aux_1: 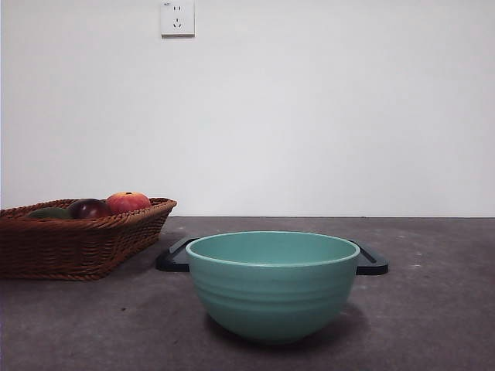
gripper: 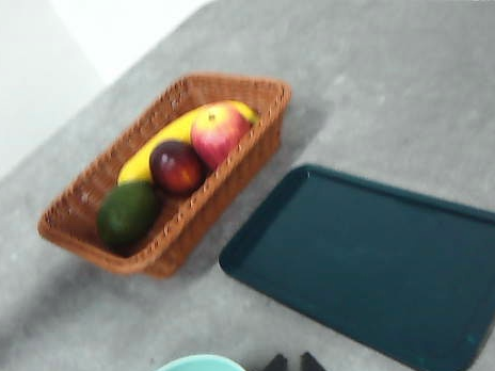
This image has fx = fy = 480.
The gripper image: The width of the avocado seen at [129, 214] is eight centimetres.
